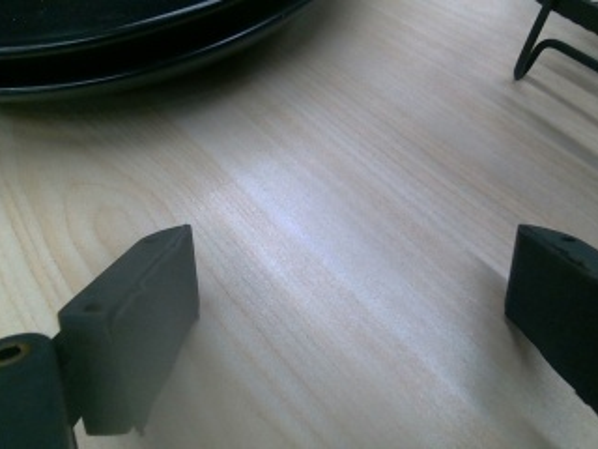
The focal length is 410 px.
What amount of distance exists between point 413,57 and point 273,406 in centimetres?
12.5

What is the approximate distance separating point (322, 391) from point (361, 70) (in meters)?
0.107

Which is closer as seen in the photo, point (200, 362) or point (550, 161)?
point (200, 362)

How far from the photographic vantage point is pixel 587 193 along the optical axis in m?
0.115

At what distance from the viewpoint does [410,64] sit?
0.472 feet

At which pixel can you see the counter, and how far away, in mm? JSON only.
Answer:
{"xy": [314, 188], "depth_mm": 121}

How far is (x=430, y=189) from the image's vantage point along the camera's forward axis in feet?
0.389

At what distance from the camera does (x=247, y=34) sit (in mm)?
113

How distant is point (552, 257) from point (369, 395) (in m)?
0.050

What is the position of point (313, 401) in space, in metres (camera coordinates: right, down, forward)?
(0.003, 0.041, 0.093)

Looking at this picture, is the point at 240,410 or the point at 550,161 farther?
the point at 550,161

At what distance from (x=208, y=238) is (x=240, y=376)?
0.038m

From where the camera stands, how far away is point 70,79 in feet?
0.349

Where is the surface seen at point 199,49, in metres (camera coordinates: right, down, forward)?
(-0.027, -0.047, 0.110)

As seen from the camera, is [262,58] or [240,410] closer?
[240,410]

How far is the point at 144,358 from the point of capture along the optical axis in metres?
0.068

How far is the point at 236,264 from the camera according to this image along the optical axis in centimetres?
11.0

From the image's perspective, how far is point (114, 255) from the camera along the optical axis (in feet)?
0.369
